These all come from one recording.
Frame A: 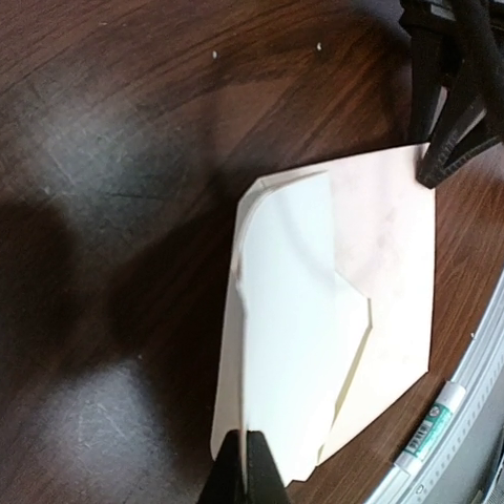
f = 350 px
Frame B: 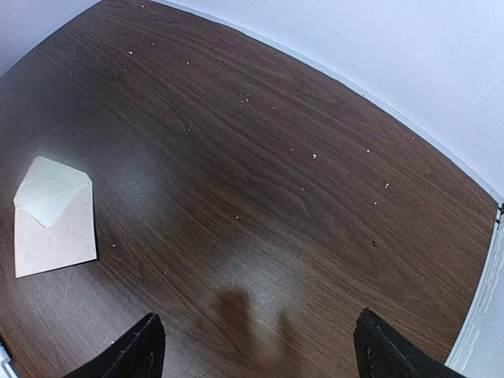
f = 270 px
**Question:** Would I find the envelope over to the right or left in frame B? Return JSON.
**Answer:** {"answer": "left"}

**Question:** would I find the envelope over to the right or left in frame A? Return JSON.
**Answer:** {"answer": "right"}

